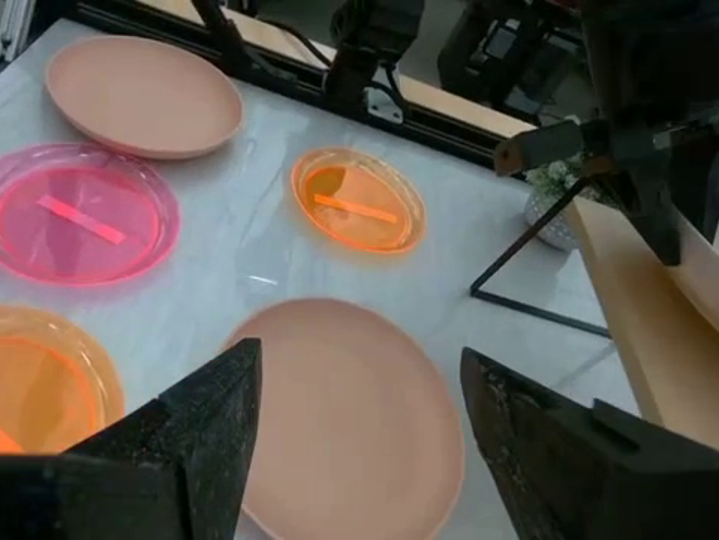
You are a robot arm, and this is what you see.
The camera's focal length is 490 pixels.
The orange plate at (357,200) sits 42.3 cm from the gripper's fingertips.
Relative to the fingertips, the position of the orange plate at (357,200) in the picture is higher.
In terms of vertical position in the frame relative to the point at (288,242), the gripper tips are further down.
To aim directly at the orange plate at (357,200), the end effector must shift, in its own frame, down.
